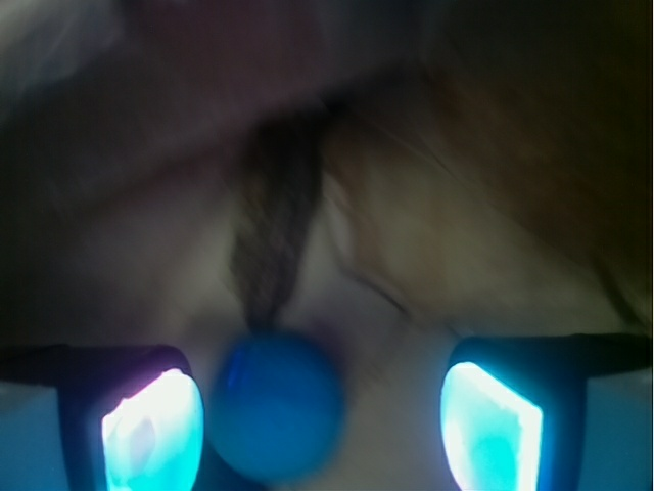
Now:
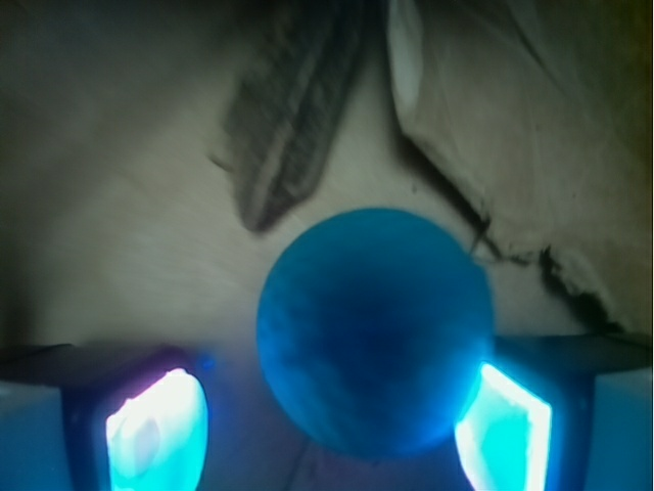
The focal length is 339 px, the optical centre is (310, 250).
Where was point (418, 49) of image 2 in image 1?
[348, 218]
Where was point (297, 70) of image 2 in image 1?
[272, 231]
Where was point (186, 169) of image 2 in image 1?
[208, 297]
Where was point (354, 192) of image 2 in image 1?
[320, 293]
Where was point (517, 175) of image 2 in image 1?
[430, 264]
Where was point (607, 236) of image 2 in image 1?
[500, 295]
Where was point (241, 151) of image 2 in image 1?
[243, 286]
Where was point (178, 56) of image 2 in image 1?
[189, 223]
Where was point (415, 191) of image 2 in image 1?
[361, 285]
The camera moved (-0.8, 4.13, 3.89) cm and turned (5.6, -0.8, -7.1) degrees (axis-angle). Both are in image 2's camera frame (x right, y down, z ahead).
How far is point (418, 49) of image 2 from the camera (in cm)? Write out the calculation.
Match in image 1: (348, 218)
Lens distortion: too large to triangulate
Depth ≈ 6.4 cm
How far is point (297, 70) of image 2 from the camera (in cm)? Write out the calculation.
Match in image 1: (272, 231)
Lens distortion: small
Without the rotation = (272, 231) rotated by (-5.6, 0.8, 7.1) degrees = (277, 260)
Parallax in y = 260 - 70 = 190 px
Pixels from centre = 260 - 250 = 10 px
Depth = (focal length × move down - pixels from centre × move ahead) / parallax = (339 × 4.13 - 10 × 3.89) / 190 = (1400.07 - 38.9) / 190 = 1361.17 / 190 = 7.2 cm
